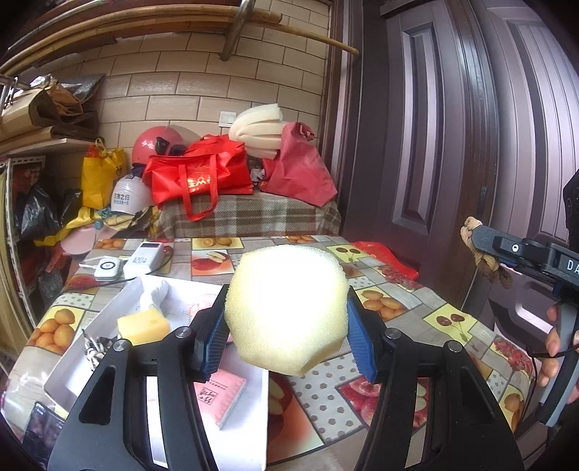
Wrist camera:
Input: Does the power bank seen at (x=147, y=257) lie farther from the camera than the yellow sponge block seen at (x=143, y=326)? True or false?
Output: True
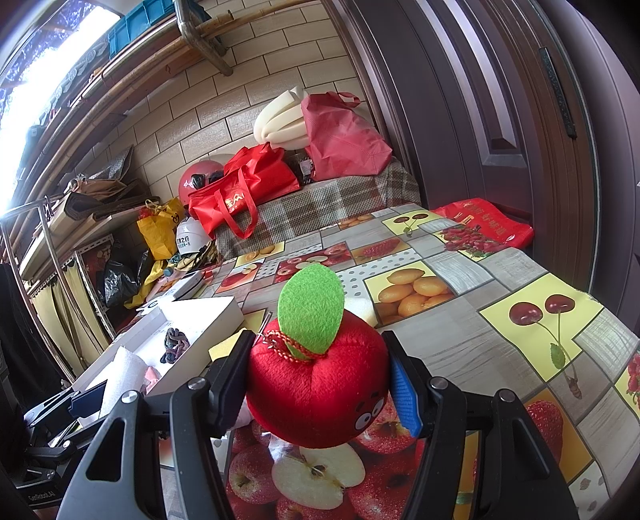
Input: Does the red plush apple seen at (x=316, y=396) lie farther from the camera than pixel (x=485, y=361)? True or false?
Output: False
